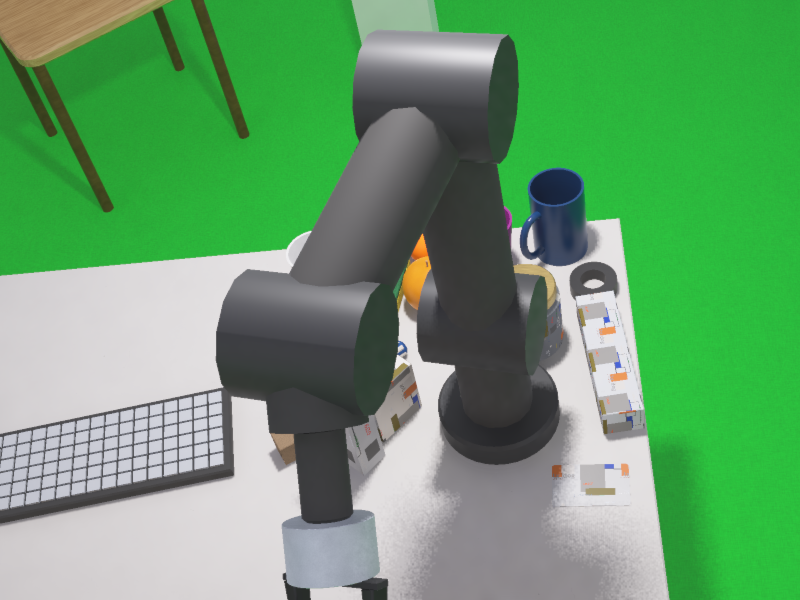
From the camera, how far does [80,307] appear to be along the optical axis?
5.289 ft

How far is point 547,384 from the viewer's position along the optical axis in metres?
1.348

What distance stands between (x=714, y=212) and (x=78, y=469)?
4.998 feet

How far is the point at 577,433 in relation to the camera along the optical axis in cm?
133.8

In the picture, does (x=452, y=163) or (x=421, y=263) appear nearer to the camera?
(x=452, y=163)

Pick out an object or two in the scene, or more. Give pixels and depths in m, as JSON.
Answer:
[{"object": "keyboard", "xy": [116, 454], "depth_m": 1.408}]

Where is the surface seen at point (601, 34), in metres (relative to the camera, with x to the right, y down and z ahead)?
(0.507, -0.668, 2.895)

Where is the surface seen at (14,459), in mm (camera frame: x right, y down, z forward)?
(-480, 199, 1433)

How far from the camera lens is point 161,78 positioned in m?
3.085

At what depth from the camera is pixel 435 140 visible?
37.28 inches

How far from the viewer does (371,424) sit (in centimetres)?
130.8

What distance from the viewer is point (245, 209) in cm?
268.2

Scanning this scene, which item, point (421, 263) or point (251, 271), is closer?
point (251, 271)

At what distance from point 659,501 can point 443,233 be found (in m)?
1.095

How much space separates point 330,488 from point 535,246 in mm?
679

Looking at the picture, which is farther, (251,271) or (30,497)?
(30,497)

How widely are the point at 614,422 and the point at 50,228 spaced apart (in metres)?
1.826

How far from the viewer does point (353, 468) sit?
4.452ft
